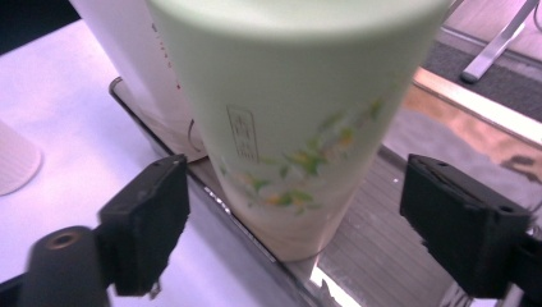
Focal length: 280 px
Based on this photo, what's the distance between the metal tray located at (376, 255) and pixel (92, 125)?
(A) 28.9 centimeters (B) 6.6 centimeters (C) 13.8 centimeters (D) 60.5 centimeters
A
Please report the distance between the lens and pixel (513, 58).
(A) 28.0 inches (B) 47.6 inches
B
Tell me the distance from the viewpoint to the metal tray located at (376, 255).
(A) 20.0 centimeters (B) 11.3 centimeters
A
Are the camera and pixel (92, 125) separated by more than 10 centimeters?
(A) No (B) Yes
B
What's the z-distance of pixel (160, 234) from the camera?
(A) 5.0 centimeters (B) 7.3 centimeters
B
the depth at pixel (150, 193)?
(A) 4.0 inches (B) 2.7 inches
B
